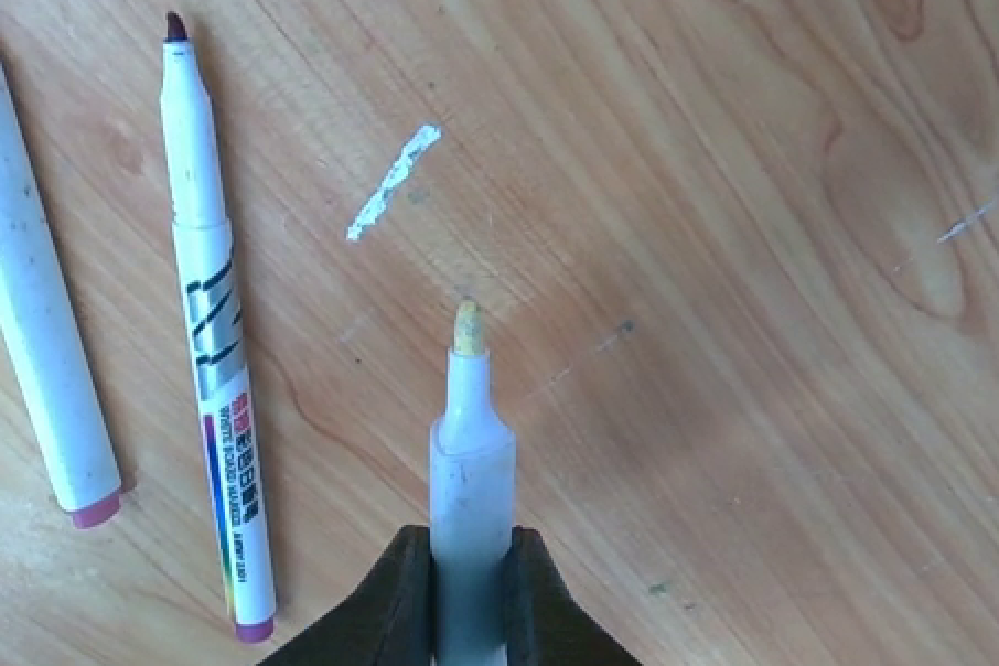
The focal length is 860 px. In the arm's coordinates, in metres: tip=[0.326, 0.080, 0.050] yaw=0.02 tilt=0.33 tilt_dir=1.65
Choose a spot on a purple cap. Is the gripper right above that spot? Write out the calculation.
Purple cap: pixel (87, 519)
Spot straight below the gripper: (482, 444)
Error right in the image: about -0.083 m
Error up in the image: about -0.013 m
Image right, in the arm's axes = (cos(yaw), sin(yaw)) = (cos(0.02), sin(0.02)) = (1.000, 0.020)
Image up, in the arm's axes = (-sin(yaw), cos(yaw)) = (-0.020, 1.000)
Move = error right * image right + error up * image up = -0.083 * (1.000, 0.020) + (-0.013) * (-0.020, 1.000) = (-0.083, -0.015) m
Goal = tip + move = (0.326, 0.080) + (-0.083, -0.015) = (0.243, 0.065) m
Distance to move = sqrt((-0.083)^2 + (-0.015)^2) = 0.084 m
Lined up (within 0.02 m)? 0.084 >= 0.02, so no
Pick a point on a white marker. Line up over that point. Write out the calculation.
White marker: pixel (190, 135)
Spot straight below the gripper: (482, 444)
Error right in the image: about -0.047 m
Error up in the image: about 0.064 m
Image right, in the arm's axes = (cos(yaw), sin(yaw)) = (cos(0.02), sin(0.02)) = (1.000, 0.020)
Image up, in the arm's axes = (-sin(yaw), cos(yaw)) = (-0.020, 1.000)
Move = error right * image right + error up * image up = -0.047 * (1.000, 0.020) + 0.064 * (-0.020, 1.000) = (-0.048, 0.063) m
Goal = tip + move = (0.326, 0.080) + (-0.048, 0.063) = (0.278, 0.143) m
Distance to move = sqrt((-0.048)^2 + 0.063^2) = 0.079 m
Already lined up (within 0.02 m)? 0.079 >= 0.02, so no
